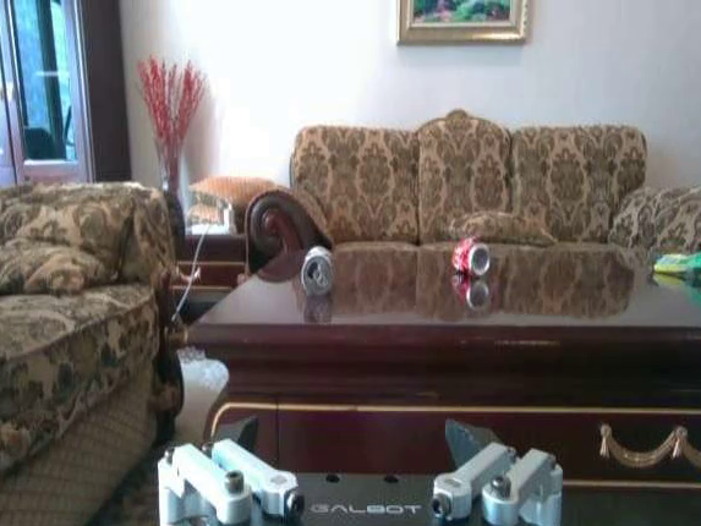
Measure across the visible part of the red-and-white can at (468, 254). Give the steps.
Real size ≈ 8.5 cm
Endpoints: (454, 250), (490, 262)
Size in pixels = √((490 - 454)² + (262 - 250)²) = 38 px
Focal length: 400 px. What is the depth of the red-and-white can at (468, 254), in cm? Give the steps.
Depth = focal length × real size / size in pixels = 400 × 8.5 / 38 = 89.5 cm
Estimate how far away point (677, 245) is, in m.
1.780
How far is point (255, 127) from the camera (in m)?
2.628
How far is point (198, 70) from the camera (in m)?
2.592
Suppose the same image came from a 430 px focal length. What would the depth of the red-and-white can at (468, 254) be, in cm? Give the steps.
Depth = focal length × real size / size in pixels = 430 × 8.5 / 38 = 96.2 cm
